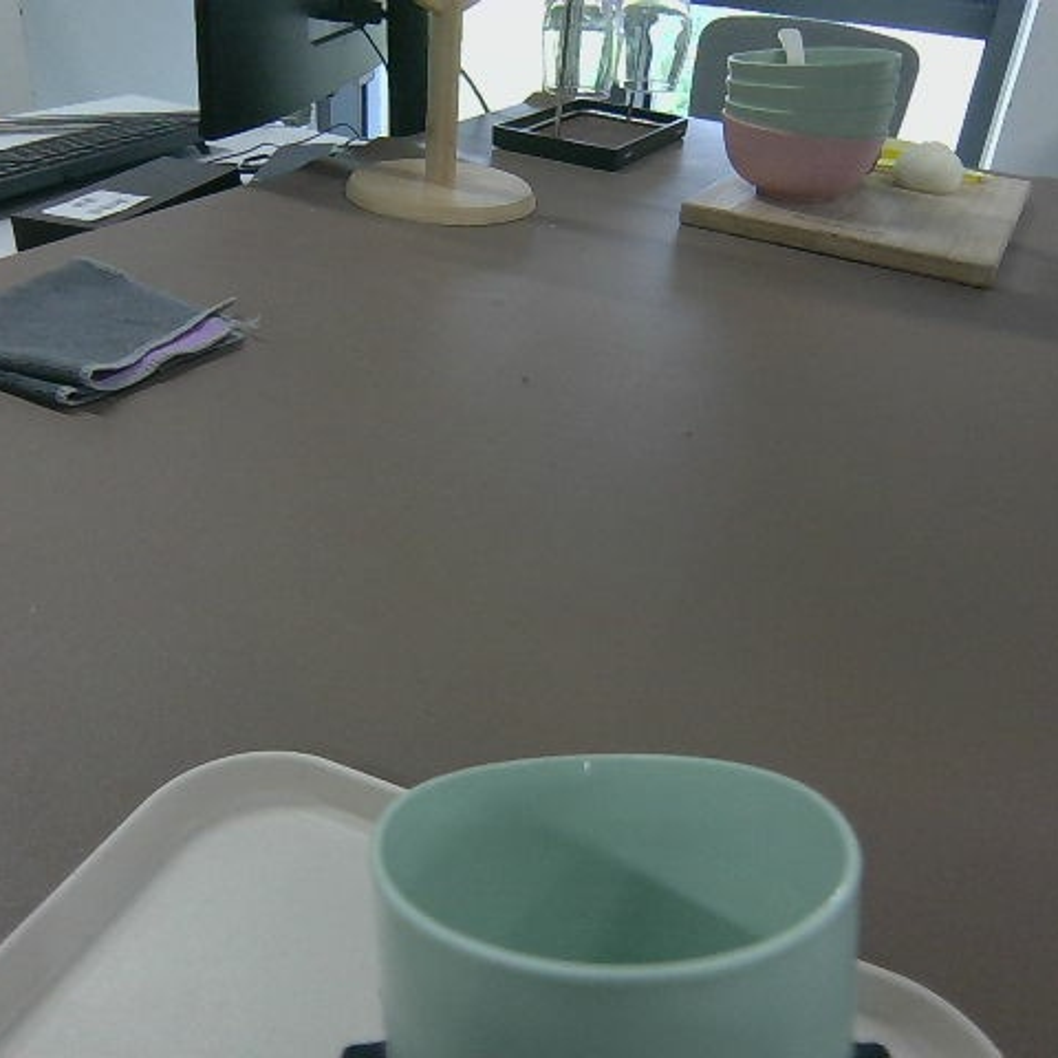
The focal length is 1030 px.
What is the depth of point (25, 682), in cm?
31.5
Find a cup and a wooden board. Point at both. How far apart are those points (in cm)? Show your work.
Cup: at (580, 904), depth: about 16.7 cm
Wooden board: at (948, 236), depth: about 78.2 cm
Gap in the image plane: about 41.9 cm
Depth gap = 78.2 - 16.7 = 61.5 cm
Straight-line distance = sqrt(gap in the image plane^2 + depth gap^2) = sqrt(41.9^2 + 61.5^2) = 74.4 cm
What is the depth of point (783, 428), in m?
0.510
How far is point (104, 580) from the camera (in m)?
0.360
